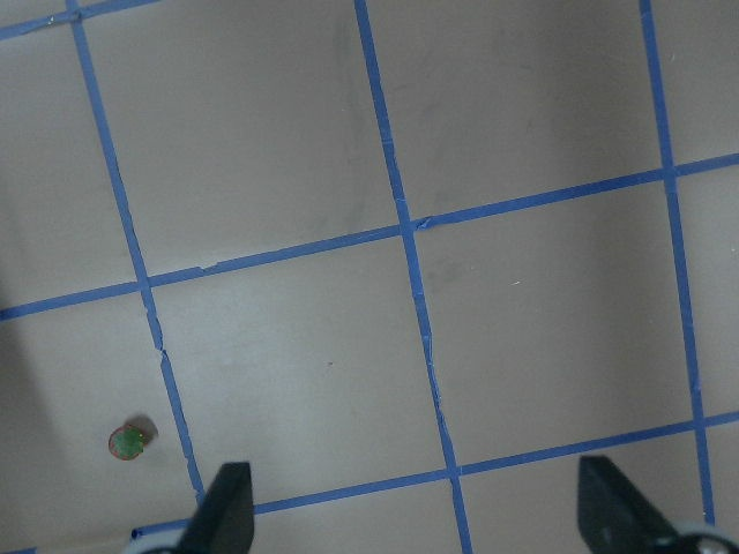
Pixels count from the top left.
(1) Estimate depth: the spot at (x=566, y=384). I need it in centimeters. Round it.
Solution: Around 50 centimeters
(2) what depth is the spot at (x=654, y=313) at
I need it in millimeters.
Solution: Around 489 millimeters
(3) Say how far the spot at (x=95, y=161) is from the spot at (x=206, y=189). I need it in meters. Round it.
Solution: Around 0.10 meters
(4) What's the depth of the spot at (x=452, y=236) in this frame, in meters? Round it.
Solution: Around 0.48 meters
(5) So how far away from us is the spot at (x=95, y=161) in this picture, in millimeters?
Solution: Around 473 millimeters
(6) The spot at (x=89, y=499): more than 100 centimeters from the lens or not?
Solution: No
